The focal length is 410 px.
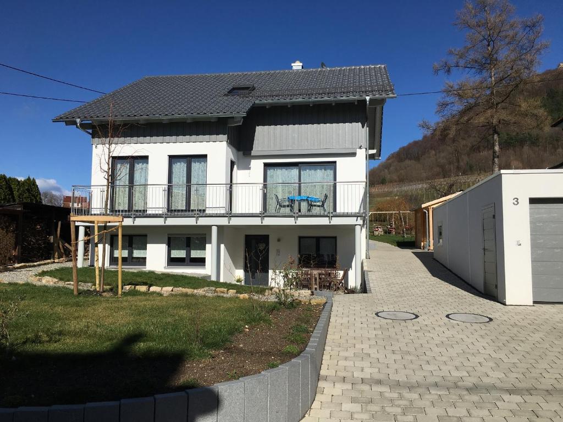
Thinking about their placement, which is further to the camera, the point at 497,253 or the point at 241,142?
the point at 241,142

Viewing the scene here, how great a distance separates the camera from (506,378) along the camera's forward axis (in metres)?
5.11

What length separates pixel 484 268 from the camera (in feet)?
35.3

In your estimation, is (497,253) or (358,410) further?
(497,253)

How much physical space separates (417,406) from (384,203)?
33269mm

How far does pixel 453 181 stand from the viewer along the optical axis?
3170 centimetres

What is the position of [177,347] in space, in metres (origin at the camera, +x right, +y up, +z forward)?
(-1.19, -1.57, 4.76)

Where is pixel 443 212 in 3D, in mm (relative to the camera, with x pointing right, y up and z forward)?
(6151, -52, 15680)

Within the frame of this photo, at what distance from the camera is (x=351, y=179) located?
1423cm

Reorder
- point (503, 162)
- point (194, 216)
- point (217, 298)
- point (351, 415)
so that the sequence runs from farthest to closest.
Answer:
point (503, 162) > point (194, 216) > point (217, 298) > point (351, 415)

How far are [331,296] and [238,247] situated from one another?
6.05m

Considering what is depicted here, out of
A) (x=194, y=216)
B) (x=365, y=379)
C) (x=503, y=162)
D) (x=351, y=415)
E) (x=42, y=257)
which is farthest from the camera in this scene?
(x=503, y=162)

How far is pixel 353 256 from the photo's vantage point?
47.0ft

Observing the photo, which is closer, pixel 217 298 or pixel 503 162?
pixel 217 298

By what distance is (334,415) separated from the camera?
4215mm

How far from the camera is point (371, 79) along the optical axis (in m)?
16.0

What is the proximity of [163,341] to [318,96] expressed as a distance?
1103 centimetres

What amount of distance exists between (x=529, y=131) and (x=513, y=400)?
1943 centimetres

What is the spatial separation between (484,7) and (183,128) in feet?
56.4

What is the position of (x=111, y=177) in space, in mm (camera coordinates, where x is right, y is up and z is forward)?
(-5842, 1161, 14219)

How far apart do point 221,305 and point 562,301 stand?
7.66 metres

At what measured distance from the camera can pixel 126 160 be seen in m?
14.4

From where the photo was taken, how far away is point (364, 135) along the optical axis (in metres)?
14.4
